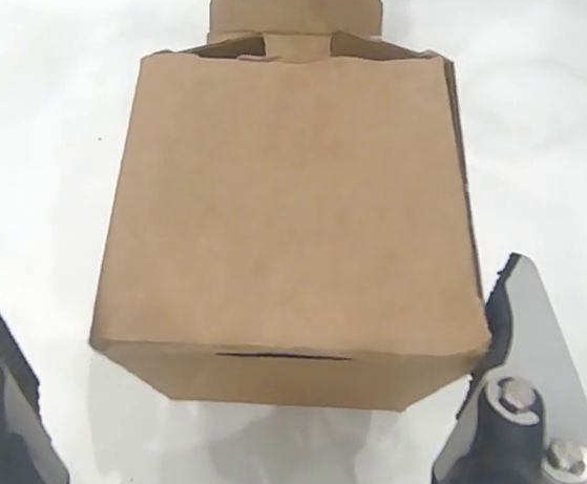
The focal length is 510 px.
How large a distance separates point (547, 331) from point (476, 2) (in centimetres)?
20.9

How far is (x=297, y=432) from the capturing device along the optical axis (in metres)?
0.168

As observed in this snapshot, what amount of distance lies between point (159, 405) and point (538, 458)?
0.126 metres

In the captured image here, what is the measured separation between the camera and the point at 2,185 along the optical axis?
0.682 feet

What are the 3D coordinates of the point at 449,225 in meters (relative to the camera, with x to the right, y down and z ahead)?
(0.033, -0.004, 0.108)

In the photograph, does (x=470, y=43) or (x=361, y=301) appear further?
(x=470, y=43)

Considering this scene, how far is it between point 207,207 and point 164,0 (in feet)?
0.652

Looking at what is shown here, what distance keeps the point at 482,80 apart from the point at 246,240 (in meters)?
0.178

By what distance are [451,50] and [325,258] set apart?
181 millimetres

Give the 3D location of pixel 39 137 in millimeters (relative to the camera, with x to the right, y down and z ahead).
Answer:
(-116, -48, 219)

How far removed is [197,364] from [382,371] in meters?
0.039

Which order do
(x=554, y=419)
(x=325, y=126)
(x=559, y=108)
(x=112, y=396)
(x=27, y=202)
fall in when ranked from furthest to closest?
(x=559, y=108), (x=27, y=202), (x=112, y=396), (x=325, y=126), (x=554, y=419)

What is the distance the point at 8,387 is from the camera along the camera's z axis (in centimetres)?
7.9

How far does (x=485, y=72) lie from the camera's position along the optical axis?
236 millimetres

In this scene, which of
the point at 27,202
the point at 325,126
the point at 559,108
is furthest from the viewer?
the point at 559,108

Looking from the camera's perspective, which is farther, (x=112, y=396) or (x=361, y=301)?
(x=112, y=396)

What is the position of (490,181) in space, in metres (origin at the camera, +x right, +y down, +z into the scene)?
(0.080, -0.025, 0.211)

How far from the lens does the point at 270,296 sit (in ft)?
0.322

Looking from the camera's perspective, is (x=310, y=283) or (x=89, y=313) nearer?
(x=310, y=283)

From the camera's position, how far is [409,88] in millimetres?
119

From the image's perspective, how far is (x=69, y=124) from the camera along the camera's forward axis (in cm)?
22.2

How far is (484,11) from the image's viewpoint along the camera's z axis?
25.3cm

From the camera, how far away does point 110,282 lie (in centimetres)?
9.9
